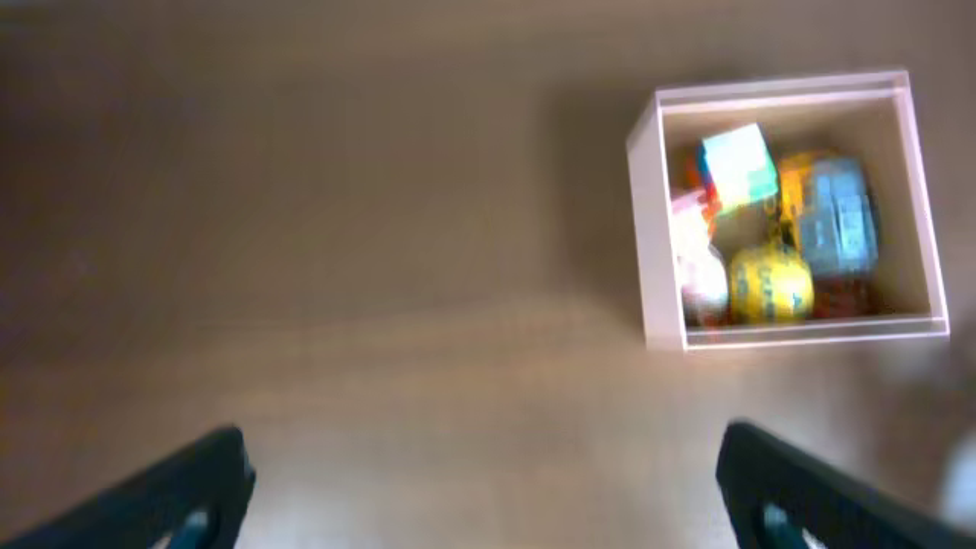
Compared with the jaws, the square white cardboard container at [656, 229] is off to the right.
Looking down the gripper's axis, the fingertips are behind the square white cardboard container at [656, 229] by 12.1 in.
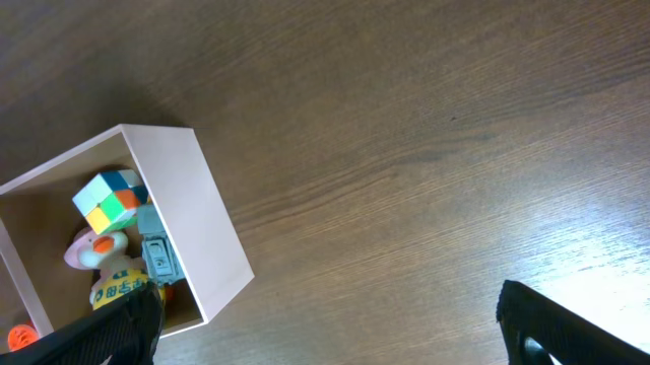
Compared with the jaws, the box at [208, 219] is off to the left.
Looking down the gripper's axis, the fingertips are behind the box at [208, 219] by 8.5 in.
